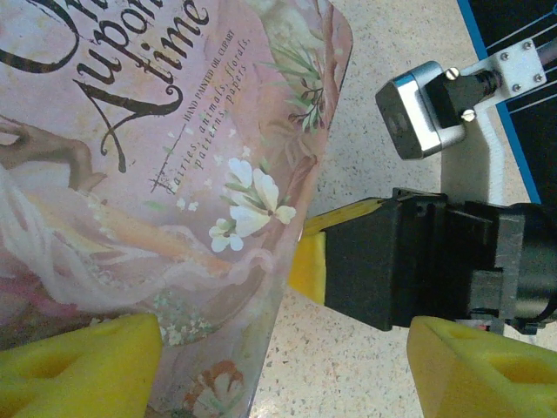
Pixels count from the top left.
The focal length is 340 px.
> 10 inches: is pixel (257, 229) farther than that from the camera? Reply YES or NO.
NO
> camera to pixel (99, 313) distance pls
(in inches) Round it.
4 inches
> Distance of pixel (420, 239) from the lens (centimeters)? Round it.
15 centimeters
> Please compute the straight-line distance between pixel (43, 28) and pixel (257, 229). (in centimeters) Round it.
9 centimeters
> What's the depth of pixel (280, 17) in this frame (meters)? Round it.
0.15 meters
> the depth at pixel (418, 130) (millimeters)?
156 millimeters
